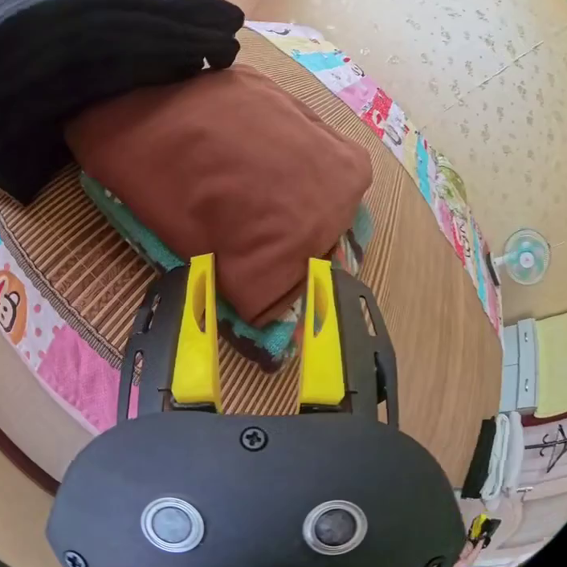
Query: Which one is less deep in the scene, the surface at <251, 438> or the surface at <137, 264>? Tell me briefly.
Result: The surface at <251, 438> sits closer.
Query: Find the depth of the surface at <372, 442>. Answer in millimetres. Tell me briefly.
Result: Its depth is about 51 mm.
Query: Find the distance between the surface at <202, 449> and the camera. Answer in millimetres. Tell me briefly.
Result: Around 46 mm.
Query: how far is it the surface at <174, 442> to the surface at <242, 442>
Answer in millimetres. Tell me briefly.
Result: Roughly 18 mm in a straight line.
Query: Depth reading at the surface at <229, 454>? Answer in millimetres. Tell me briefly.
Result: Somewhere near 46 mm.
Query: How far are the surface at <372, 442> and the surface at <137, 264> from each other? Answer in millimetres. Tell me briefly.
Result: I'd say 247 mm.
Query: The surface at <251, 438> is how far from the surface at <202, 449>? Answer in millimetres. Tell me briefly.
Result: That's roughly 13 mm.
